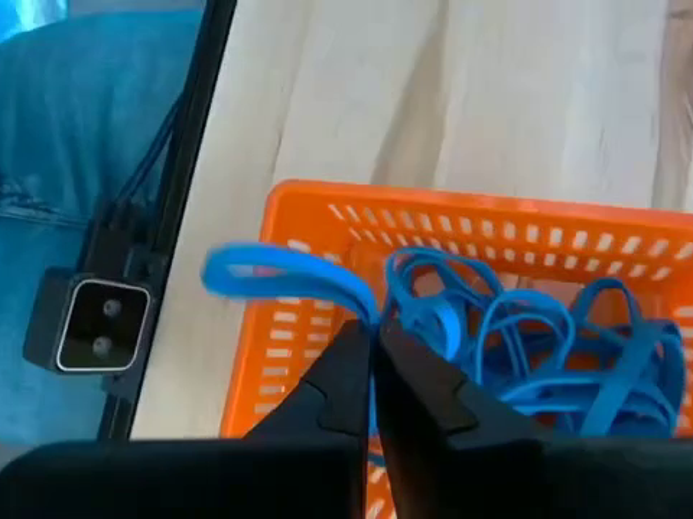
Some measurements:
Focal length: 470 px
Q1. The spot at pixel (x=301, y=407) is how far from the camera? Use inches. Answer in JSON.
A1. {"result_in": 2.5}

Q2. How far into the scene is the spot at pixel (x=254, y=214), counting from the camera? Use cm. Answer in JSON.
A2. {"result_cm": 23.5}

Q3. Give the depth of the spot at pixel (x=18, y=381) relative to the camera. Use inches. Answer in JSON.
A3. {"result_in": 15.0}

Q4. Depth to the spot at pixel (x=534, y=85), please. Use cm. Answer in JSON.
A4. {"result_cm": 20.1}

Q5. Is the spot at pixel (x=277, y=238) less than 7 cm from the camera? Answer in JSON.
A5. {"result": false}

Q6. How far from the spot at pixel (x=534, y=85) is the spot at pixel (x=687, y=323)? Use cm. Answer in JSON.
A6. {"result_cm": 11.0}

